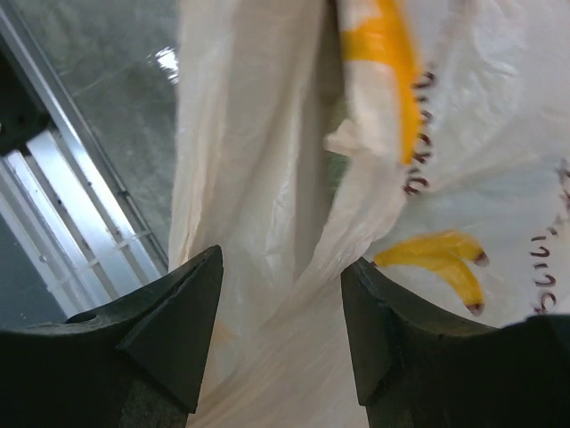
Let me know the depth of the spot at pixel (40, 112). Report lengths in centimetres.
It's 25.7 cm away.
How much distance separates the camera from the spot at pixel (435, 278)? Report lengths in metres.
Somewhere near 0.219 m.
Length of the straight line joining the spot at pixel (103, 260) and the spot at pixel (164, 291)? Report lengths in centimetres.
21.2 cm
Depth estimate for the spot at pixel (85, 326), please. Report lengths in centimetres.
Somewhere near 6.6 cm.
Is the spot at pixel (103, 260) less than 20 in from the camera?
yes
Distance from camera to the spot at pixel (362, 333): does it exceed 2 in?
yes
